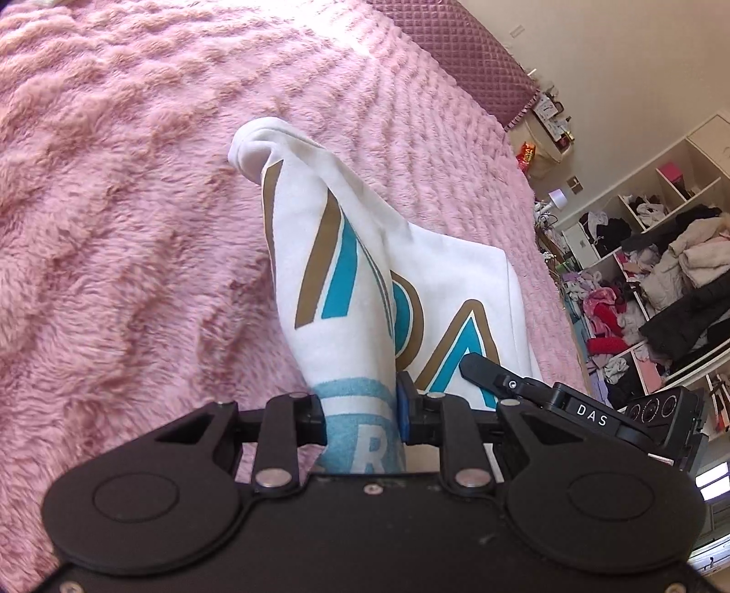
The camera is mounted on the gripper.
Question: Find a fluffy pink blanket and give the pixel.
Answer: (x=114, y=205)

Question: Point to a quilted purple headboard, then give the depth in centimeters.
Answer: (x=470, y=50), 137.8 centimeters

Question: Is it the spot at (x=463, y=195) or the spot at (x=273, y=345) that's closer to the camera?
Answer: the spot at (x=273, y=345)

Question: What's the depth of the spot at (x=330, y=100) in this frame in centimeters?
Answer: Somewhere near 50.1 centimeters.

